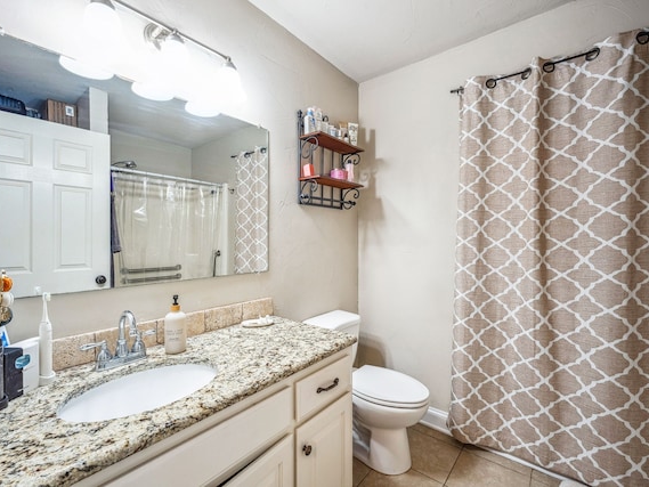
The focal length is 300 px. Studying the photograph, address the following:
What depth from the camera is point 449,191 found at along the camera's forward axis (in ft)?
6.13

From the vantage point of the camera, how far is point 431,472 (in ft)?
5.13

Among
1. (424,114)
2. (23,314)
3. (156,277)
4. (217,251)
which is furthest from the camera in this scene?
(424,114)

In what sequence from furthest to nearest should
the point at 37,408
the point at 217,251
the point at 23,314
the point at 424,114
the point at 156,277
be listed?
the point at 424,114 → the point at 217,251 → the point at 156,277 → the point at 23,314 → the point at 37,408

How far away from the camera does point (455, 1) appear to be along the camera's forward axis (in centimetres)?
151

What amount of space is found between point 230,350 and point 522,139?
1.74m

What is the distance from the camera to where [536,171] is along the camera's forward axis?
154cm

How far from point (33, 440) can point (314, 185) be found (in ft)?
5.09

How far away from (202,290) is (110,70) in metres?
0.89

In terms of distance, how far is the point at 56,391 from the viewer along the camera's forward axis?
2.57 feet

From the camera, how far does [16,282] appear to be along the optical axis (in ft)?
2.78

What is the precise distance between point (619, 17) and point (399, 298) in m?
1.80

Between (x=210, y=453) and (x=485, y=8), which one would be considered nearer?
(x=210, y=453)

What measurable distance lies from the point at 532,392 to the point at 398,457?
2.53ft

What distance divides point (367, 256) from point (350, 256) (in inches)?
5.3

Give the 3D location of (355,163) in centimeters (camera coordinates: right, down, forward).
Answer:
(22, -58, 218)

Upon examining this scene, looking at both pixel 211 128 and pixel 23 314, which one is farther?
pixel 211 128

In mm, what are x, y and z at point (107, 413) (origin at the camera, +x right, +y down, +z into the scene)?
(-623, 488, 848)

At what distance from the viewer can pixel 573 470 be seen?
1.47 metres

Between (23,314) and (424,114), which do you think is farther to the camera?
(424,114)

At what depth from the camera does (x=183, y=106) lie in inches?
49.3

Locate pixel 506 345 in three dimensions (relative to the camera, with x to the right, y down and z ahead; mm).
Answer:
(990, 552, 1636)

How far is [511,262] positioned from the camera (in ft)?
5.32
